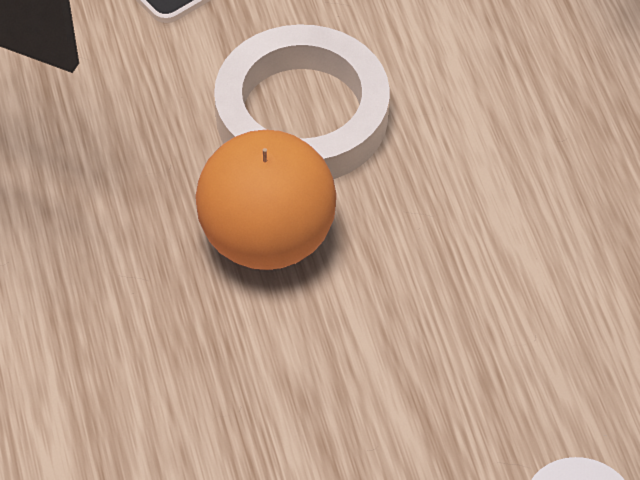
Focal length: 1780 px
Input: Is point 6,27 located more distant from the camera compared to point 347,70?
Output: No
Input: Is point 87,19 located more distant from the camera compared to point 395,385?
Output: Yes
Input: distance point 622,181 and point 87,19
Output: Approximately 14.5in
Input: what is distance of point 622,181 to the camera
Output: Approximately 43.9in
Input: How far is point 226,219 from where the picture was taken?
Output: Approximately 40.4in
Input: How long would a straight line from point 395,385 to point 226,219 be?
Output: Approximately 5.4in
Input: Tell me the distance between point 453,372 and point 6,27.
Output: Approximately 12.7in
